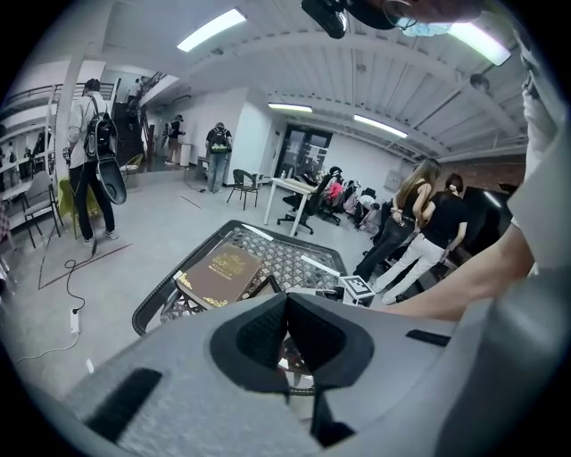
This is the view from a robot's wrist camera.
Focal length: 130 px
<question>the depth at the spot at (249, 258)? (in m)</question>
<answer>roughly 0.41 meters</answer>
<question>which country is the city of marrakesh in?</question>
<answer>morocco</answer>
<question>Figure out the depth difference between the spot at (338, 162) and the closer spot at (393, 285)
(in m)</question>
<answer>roughly 2.33 meters</answer>
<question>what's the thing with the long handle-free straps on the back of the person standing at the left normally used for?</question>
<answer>it's a backpack, used for carrying your things around hands-free.</answer>
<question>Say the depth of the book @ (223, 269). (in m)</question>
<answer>roughly 0.34 meters</answer>
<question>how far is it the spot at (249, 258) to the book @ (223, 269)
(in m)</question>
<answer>roughly 0.09 meters</answer>
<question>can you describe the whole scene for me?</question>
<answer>it's a fisheye view of a busy indoor room with a pale floor, a white ceiling and bright strip lights. a gripper is in the foreground over a dark patterned surface with a brown book on it. several people are standing around, with tables and chairs further back.</answer>
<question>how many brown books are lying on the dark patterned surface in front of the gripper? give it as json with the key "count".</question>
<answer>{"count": 1}</answer>
